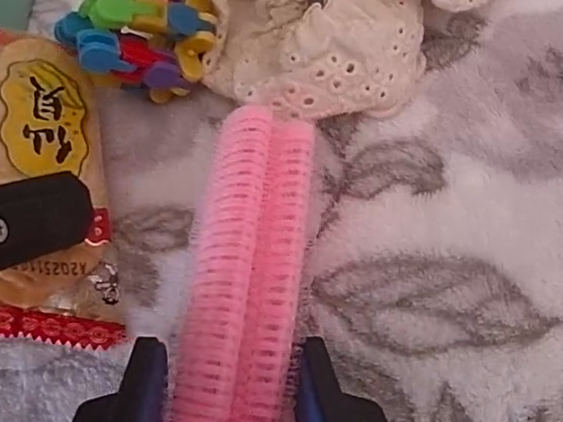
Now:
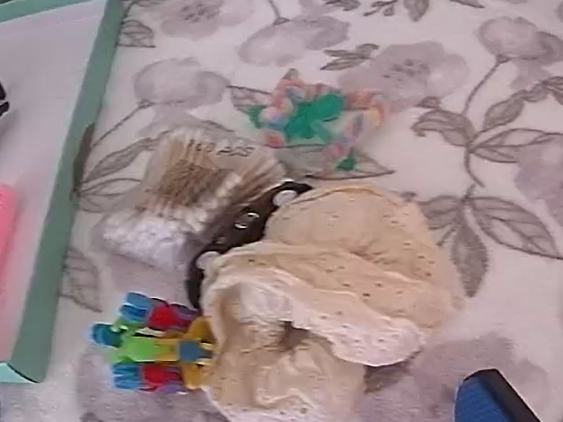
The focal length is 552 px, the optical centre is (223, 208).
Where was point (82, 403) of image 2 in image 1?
hidden
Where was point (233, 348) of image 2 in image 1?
[244, 25]
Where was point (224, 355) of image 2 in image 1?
[231, 36]
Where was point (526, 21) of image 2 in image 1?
out of view
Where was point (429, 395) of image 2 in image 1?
[514, 68]
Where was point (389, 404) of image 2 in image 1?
[463, 81]
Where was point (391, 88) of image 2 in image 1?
out of view
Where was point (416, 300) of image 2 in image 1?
out of view
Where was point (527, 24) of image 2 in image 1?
out of view
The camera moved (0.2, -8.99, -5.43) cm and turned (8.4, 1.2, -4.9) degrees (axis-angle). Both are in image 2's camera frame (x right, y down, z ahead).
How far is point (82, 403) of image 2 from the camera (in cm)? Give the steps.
In image 1: hidden, so can't triangulate
Depth ≈ 23.7 cm
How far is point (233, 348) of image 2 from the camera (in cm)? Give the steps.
In image 1: (244, 25)
Lens distortion: too large to triangulate
Depth ≈ 22.9 cm
